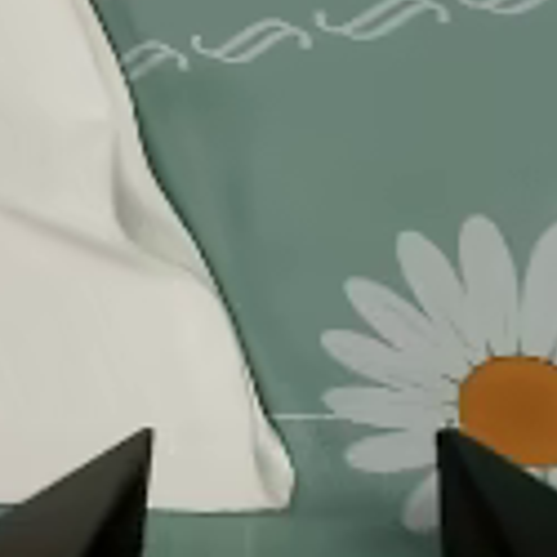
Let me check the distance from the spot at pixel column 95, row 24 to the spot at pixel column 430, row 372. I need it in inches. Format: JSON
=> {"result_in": 5.5}
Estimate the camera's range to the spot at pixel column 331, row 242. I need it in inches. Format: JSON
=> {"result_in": 11.6}
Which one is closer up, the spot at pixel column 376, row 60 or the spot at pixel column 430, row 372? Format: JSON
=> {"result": "spot at pixel column 376, row 60"}
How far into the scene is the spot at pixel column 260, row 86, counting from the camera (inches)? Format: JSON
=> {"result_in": 10.9}
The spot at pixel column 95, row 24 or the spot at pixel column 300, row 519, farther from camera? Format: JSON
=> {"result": "spot at pixel column 300, row 519"}
